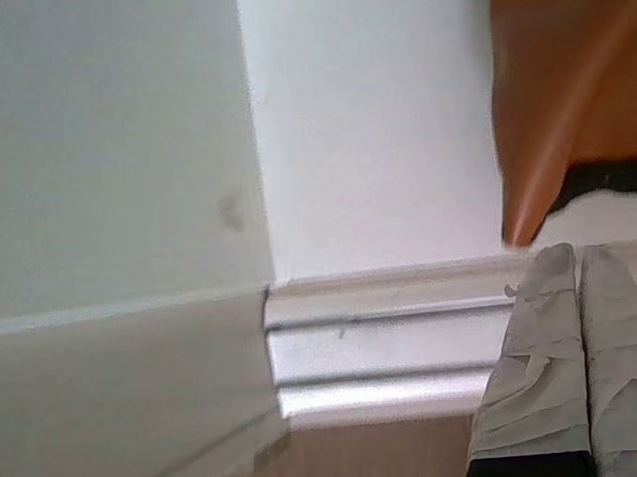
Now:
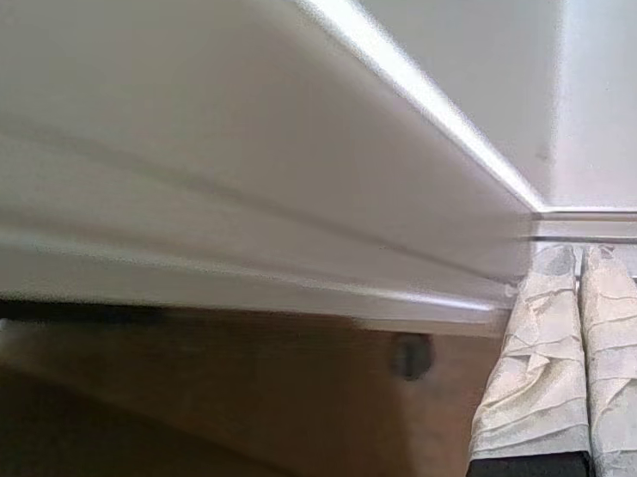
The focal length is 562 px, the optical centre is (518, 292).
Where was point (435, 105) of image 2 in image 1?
out of view
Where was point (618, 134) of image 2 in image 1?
[363, 153]
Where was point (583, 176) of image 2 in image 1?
[322, 225]
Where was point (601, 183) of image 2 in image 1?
[351, 233]
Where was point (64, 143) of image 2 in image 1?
out of view
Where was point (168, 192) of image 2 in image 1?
out of view
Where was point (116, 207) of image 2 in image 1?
out of view
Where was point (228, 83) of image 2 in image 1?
out of view
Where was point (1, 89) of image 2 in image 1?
out of view
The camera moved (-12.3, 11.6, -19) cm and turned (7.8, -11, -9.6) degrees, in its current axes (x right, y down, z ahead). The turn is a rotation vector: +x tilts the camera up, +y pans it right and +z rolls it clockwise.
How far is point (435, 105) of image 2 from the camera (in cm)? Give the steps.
Same point in image 1: out of view, so can't triangulate
Depth ≈ 32.5 cm
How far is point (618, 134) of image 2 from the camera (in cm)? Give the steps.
Same point in image 1: (363, 153)
Lens distortion: small
Corrected for the turn = (363, 153) rotated by (-7.8, 11, 9.6) degrees = (494, 221)
Parallax in x = 494 - 618 = -124 px
Pixels from centre = 494 - 518 = -24 px
Depth = (focal length * move right - pixels from centre * move ahead) / parallax = (562 * (-12.3) - (-24) * (-19)) / (-124) = (-6912.6 - 456) / (-124) = -7368.6 / (-124) = 59.4 cm
